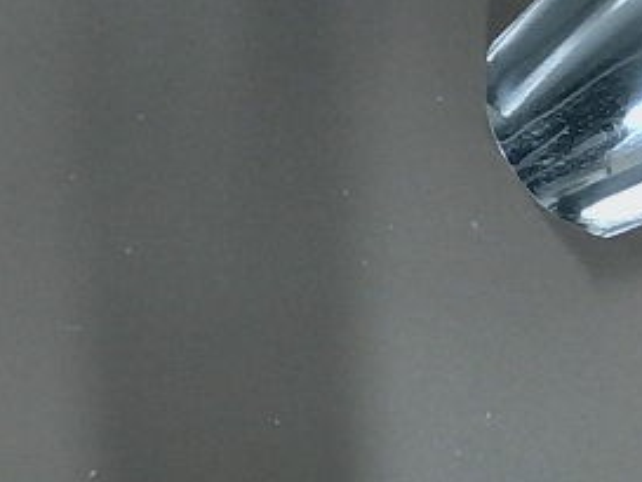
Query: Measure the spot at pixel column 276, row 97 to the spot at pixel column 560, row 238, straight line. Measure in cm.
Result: approximately 10.5 centimetres
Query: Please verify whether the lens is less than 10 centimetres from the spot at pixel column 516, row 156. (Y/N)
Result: N
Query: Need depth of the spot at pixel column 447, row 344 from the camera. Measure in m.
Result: approximately 0.358 metres
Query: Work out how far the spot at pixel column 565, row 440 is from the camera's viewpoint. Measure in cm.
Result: approximately 35.4 centimetres
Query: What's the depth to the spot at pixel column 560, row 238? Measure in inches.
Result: approximately 13.8 inches
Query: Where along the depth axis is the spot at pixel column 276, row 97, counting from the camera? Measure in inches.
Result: approximately 14.3 inches
